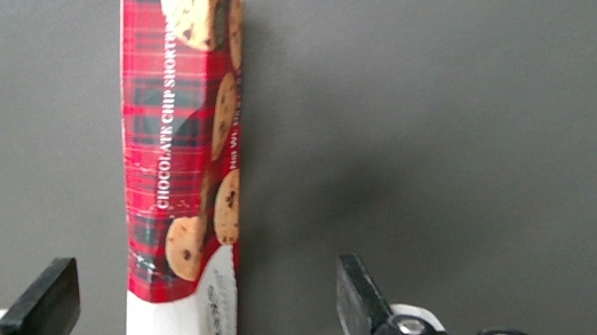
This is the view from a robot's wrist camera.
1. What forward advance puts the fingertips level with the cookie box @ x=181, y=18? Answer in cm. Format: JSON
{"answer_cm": 5.3}
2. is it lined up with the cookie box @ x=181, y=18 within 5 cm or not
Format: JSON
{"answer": false}
